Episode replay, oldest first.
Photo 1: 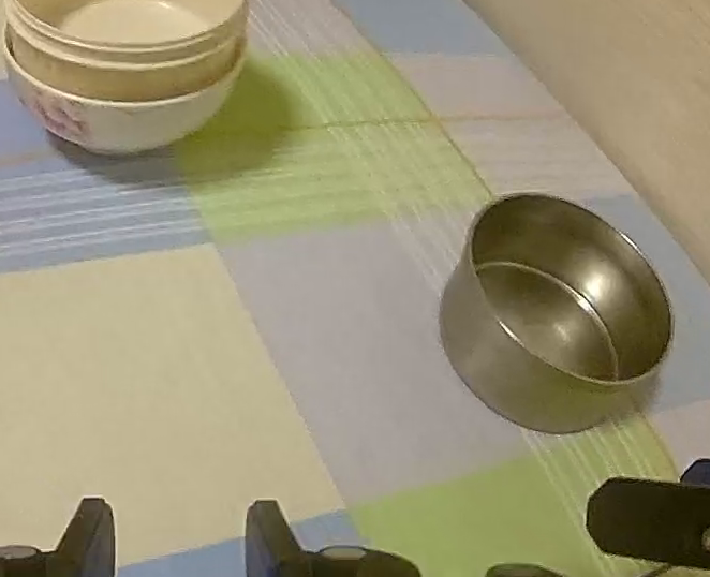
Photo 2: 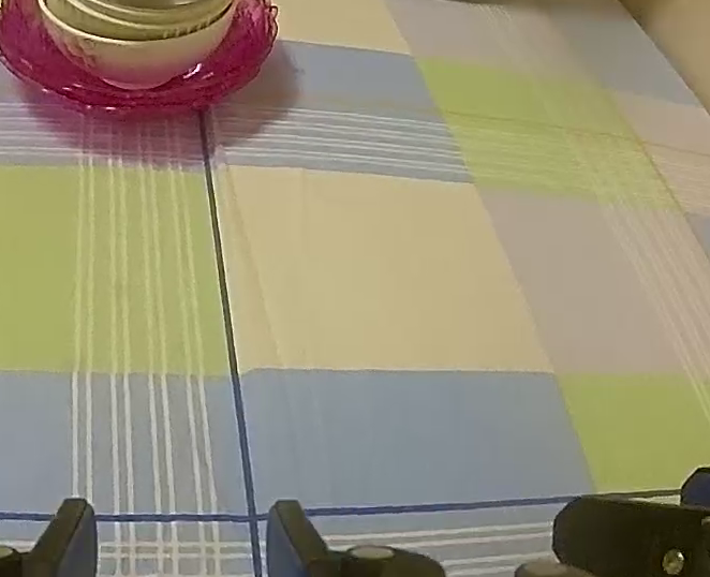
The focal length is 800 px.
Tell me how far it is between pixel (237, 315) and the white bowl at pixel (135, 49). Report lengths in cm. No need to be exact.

16

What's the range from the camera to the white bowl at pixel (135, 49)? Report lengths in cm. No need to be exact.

43

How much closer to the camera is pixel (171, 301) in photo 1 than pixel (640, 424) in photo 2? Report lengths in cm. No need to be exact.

7

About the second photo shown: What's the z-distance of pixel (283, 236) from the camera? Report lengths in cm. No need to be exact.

45

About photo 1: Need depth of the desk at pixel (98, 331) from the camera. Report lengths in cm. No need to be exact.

33

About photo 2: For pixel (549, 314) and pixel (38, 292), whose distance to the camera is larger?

pixel (549, 314)

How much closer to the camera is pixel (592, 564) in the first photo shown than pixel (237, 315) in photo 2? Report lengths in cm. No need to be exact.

7

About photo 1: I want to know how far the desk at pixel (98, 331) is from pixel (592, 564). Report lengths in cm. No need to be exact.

24

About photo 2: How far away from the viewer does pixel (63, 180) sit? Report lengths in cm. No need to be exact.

43

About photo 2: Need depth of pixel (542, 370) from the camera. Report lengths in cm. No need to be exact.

43

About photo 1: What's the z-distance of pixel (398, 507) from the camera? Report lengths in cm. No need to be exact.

32

